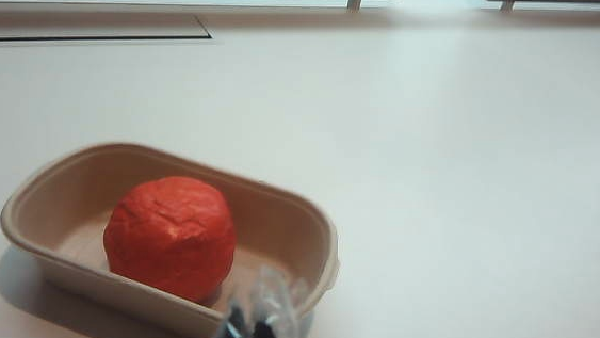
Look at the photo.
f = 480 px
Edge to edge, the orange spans 7.2cm.
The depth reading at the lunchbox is 27.6cm.
